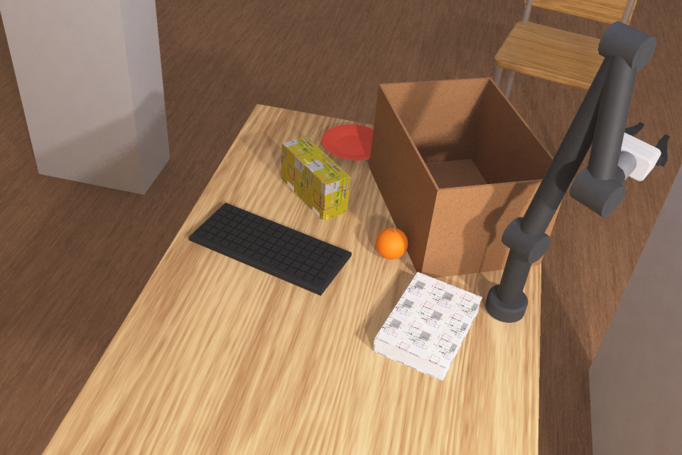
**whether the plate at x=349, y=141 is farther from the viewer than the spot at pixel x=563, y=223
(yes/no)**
No

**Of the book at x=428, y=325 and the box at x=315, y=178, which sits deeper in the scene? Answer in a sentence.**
The box lies farther out.

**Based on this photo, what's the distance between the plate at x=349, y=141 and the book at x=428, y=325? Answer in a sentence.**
I'd say 0.63 meters.

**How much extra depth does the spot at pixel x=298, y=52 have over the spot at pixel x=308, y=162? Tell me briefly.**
Roughly 2.15 meters farther from the camera.

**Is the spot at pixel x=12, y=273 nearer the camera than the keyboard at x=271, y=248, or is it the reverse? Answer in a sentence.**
It looks like the keyboard at x=271, y=248 is nearer.

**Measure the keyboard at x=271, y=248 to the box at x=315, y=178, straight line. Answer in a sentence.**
It's about 0.18 meters.

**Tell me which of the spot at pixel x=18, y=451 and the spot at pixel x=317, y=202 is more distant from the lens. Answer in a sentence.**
The spot at pixel x=18, y=451 is further.

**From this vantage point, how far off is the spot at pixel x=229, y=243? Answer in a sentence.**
I'd estimate 1.46 meters.

